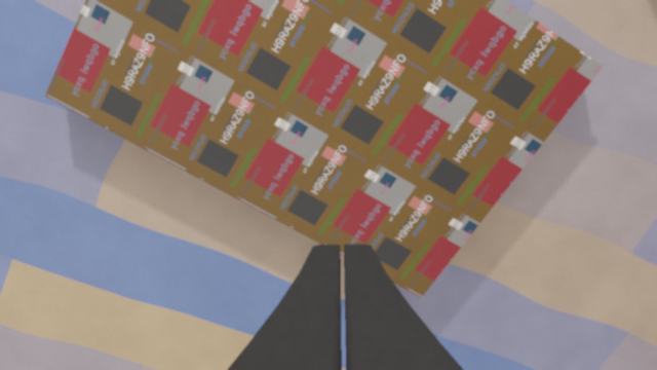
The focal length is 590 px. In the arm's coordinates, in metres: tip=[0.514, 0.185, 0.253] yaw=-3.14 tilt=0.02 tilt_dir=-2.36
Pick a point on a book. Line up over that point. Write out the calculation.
Book: at (333, 108)
Where the gripper would land: (335, 87)
Error right in the picture ≈ -0.001 m
Error up in the picture ≈ -0.010 m
Picture right, in the arm's axes = (cos(yaw), sin(yaw)) = (cos(-3.14), sin(-3.14)) = (-1.000, -0.002)
Picture up, in the arm's axes = (-sin(yaw), cos(yaw)) = (0.002, -1.000)
Move = error right × picture right + error up × picture up = -0.001 × (-1.000, -0.002) + (-0.010) × (0.002, -1.000) = (0.001, 0.010) m
Goal = tip + move = (0.514, 0.185) + (0.001, 0.010) = (0.515, 0.195) m
Distance to move = √(0.001² + 0.010²) = 0.010 m
Already lined up (within 0.02 m)? 0.010 < 0.02, so yes
